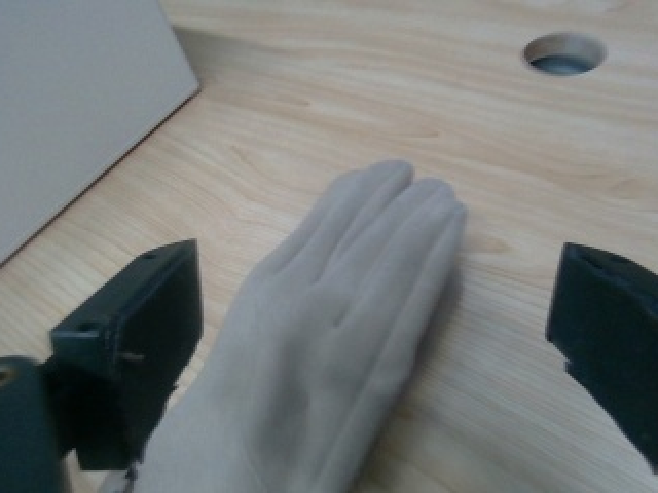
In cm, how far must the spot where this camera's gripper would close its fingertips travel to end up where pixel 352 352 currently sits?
7.4

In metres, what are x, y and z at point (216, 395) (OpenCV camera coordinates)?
(-0.046, 0.061, 0.184)

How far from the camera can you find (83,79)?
282mm

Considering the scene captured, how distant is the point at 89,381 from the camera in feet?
0.213

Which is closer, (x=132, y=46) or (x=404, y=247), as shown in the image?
(x=404, y=247)

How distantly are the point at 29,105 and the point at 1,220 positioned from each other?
0.072 metres

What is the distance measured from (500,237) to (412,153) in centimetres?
7.9

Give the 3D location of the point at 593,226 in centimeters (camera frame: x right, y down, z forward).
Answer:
(12.9, -1.0, 21.6)

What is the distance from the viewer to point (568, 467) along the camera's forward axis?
161mm

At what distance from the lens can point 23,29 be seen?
0.247m

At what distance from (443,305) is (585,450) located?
7.7 cm

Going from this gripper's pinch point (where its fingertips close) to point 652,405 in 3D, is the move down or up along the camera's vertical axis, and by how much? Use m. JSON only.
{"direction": "down", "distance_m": 0.018}

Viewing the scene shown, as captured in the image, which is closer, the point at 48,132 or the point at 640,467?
the point at 640,467

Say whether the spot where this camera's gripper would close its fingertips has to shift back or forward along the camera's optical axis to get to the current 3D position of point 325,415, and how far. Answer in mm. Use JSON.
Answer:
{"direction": "forward", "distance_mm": 59}

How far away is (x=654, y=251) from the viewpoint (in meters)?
0.202

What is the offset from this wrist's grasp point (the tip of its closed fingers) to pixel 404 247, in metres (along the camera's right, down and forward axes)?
(0.023, -0.006, 0.082)

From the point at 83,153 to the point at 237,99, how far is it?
11.4 centimetres

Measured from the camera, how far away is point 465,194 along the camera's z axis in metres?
0.243

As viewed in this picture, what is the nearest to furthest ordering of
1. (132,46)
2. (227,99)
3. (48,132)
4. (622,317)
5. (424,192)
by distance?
(622,317) < (424,192) < (48,132) < (132,46) < (227,99)

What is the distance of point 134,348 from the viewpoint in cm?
7.0

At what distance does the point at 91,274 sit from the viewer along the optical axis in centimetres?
26.3

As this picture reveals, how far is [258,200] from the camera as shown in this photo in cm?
27.2

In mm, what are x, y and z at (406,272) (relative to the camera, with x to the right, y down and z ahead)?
(33, 11, 189)

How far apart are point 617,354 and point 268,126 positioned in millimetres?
274

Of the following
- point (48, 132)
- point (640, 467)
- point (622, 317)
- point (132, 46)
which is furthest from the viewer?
point (132, 46)

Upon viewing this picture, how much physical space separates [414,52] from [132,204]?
22.8cm

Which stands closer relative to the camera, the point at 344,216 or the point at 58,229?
the point at 344,216
